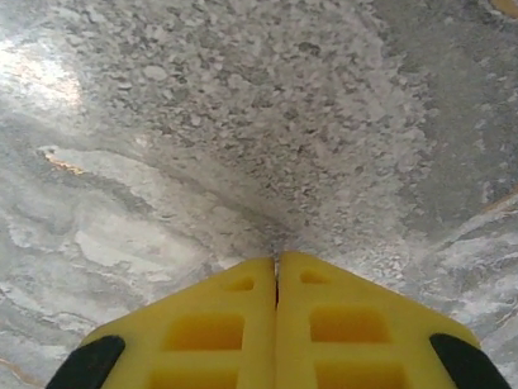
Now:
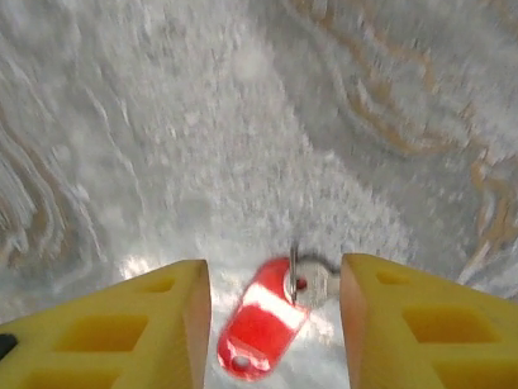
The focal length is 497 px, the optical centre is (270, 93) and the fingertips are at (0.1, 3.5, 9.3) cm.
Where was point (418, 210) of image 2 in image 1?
[459, 118]
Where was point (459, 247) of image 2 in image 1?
[486, 186]
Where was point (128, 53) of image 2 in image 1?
out of view
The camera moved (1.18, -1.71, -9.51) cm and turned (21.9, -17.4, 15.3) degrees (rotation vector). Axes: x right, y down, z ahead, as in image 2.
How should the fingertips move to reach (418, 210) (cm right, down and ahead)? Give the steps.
In image 1: (459, 118)
Lens distortion: small
Corrected for the turn = (459, 118) rotated by (-21.9, 17.4, -15.3) degrees = (719, 254)
Shift in x = 719 - 418 = 301 px
Pixels from centre = 719 - 270 = 449 px
Depth = (focal length · move right - pixels from centre · move ahead) / shift = (497 · 1.18 - 449 · (-9.51)) / 301 = (586.46 - (-4269.99)) / 301 = 4856.45 / 301 = 16.1 cm
Right of the camera = (x - centre x) · depth / focal length = (418 - 270) · 16.1 / 497 = 4.8 cm
Down from the camera = (y - centre y) · depth / focal length = (210 - 93) · 16.1 / 497 = 3.8 cm
Offset = (right, down, depth) - fingertips = (4.8, 3.8, 16.1) - (0.1, 3.5, 9.3) = (4.7, 0.3, 6.8) cm
Is that point where the fingertips would close? no
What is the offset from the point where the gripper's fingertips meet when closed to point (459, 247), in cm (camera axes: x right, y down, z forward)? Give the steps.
In image 1: (486, 186)
Lens distortion: small
Corrected for the turn = (486, 186) rotated by (-21.9, 17.4, -15.3) degrees = (816, 344)
Shift in x = 816 - 459 = 357 px
Pixels from centre = 816 - 270 = 546 px
Depth = (focal length · move right - pixels from centre · move ahead) / shift = (497 · 1.18 - 546 · (-9.51)) / 357 = (586.46 - (-5192.46)) / 357 = 5778.92 / 357 = 16.2 cm
Right of the camera = (x - centre x) · depth / focal length = (459 - 270) · 16.2 / 497 = 6.2 cm
Down from the camera = (y - centre y) · depth / focal length = (247 - 93) · 16.2 / 497 = 5.0 cm
Offset = (right, down, depth) - fingertips = (6.2, 5.0, 16.2) - (0.1, 3.5, 9.3) = (6.1, 1.5, 6.9) cm
Is that point where the fingertips would close? no
